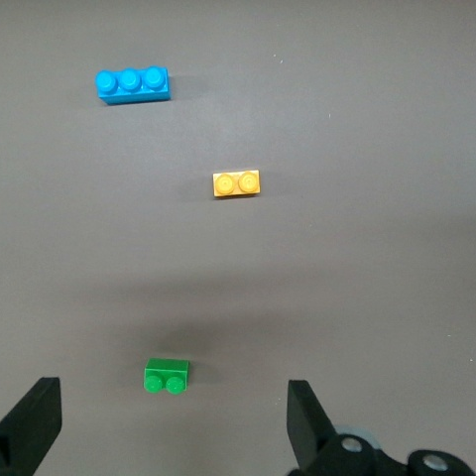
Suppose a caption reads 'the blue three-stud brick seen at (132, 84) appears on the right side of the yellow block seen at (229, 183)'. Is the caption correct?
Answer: No.
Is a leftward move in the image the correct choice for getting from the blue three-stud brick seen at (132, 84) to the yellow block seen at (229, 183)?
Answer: No.
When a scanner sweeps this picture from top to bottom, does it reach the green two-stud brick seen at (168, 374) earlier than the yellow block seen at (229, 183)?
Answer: No.
